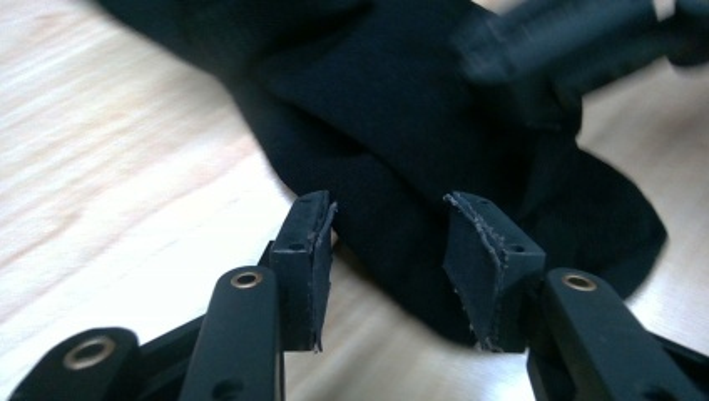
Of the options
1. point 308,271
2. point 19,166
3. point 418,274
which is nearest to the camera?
point 308,271

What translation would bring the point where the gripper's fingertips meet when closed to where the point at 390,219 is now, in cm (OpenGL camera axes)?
(0.0, 0.2, 1.4)

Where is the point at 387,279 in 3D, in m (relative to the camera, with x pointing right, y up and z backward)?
(0.009, -0.021, -0.096)

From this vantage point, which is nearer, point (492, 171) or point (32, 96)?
point (492, 171)

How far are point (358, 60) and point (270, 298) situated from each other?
0.098 meters

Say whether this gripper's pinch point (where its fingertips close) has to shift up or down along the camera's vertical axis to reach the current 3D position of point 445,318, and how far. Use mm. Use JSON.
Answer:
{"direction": "down", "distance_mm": 23}

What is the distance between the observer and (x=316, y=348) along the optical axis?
0.076 m

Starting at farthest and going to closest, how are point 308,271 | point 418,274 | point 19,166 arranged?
point 19,166 > point 418,274 > point 308,271

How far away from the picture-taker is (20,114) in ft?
0.421

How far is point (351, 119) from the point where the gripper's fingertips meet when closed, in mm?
35

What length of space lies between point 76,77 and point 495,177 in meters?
0.157

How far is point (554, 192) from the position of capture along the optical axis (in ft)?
0.344

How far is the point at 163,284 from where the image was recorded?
10.4 cm

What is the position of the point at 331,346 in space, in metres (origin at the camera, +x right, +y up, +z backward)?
(-0.006, -0.040, -0.099)

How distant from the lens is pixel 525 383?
0.097m

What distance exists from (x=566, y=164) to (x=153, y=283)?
125mm

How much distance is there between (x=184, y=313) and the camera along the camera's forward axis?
0.329 feet

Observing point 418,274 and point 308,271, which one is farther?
point 418,274

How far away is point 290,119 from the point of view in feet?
0.391

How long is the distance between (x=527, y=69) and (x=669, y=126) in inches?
4.05

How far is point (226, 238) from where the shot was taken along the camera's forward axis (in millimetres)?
111

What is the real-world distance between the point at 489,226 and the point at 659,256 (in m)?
0.069

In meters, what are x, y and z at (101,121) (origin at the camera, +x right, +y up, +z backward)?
(-0.091, 0.029, -0.129)

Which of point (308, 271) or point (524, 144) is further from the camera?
point (524, 144)

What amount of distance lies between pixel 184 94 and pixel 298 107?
5.0 cm

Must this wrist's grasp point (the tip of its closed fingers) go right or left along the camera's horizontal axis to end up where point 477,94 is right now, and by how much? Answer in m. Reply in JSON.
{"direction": "right", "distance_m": 0.024}

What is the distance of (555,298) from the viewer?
6.1 centimetres
